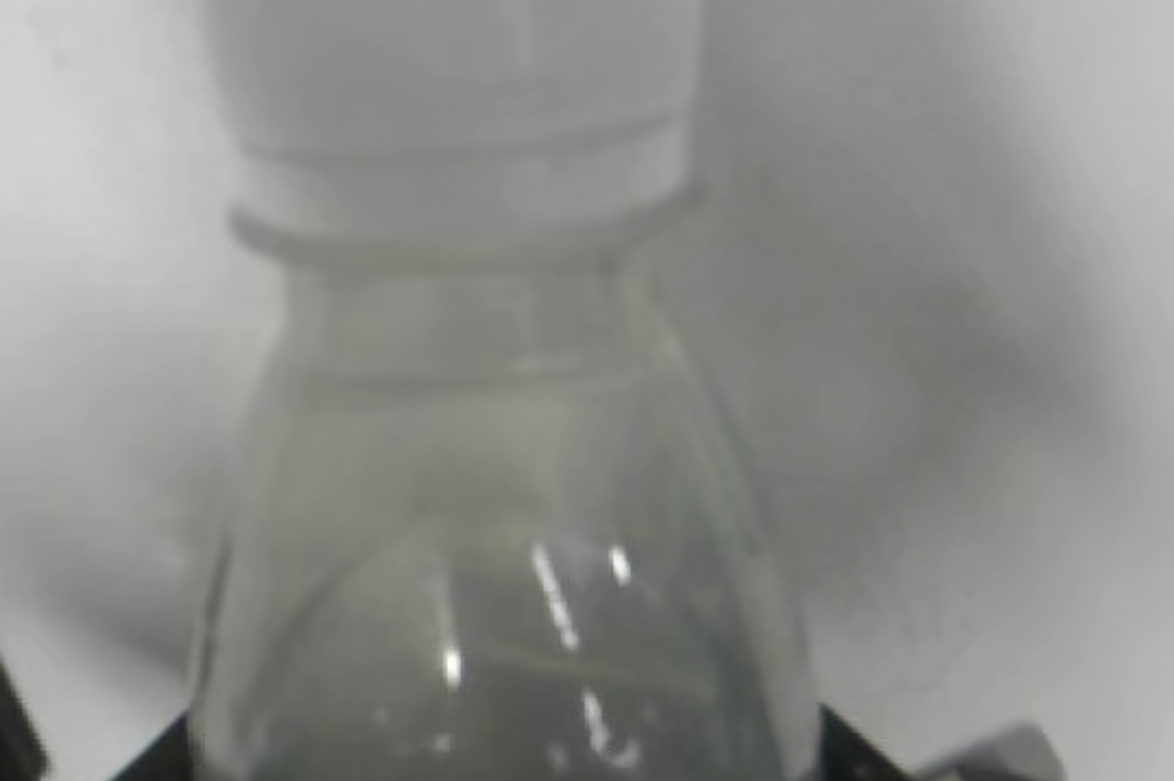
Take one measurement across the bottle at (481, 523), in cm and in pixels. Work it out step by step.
True size ≈ 6.2 cm
Opposite edges: (225, 523), (760, 523)
Size in pixels = 760 - 225 = 535 px
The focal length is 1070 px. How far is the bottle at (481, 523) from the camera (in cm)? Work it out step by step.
Depth = focal length * true size / size in pixels = 1070 * 6.2 / 535 = 12.4 cm
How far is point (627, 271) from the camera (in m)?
0.11
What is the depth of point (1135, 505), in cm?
12.8
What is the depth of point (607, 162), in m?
0.11
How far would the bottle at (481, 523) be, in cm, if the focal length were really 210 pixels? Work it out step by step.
Depth = focal length * true size / size in pixels = 210 * 6.2 / 535 = 2.4 cm
